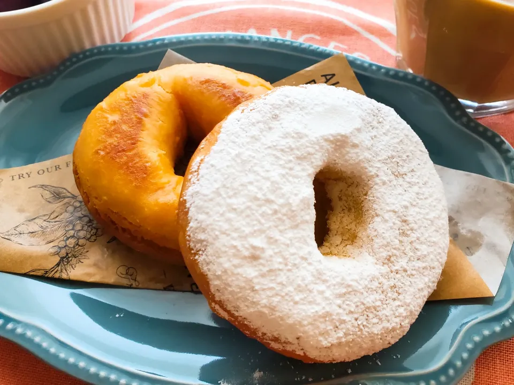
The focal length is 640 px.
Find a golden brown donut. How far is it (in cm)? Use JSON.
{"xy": [151, 149], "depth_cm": 21.3}
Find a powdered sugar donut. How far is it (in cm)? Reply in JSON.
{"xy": [279, 224], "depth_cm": 18.6}
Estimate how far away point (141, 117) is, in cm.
21.7
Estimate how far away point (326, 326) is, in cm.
18.4
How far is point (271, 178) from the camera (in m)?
0.188
